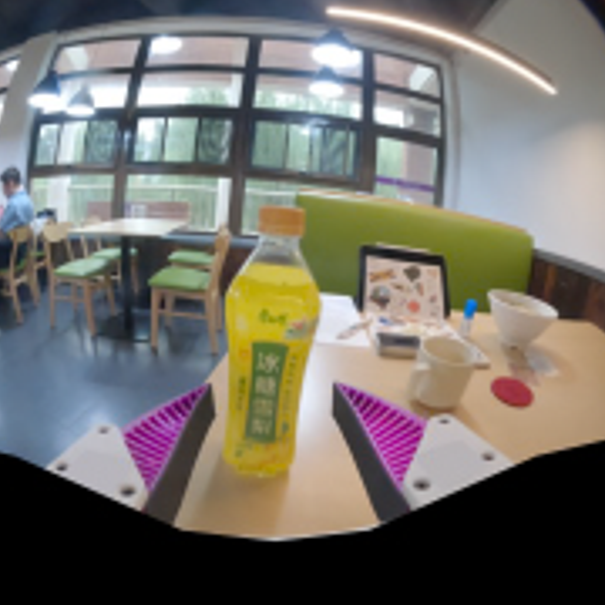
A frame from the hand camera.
1. How far apart are the surface at column 196, row 206 and the surface at column 146, row 284 in real space, point to point?
around 1.01 m
2. Which of these is closer to the viewer: the surface at column 179, row 341 or the white cup @ column 519, row 324?
the white cup @ column 519, row 324
3. Give a pixel on an upright yellow bottle, and its distance along the optical axis in m.
column 267, row 344, 0.19 m
4. Let me check the distance from the surface at column 482, row 176 to the surface at column 166, row 166.
around 3.27 m
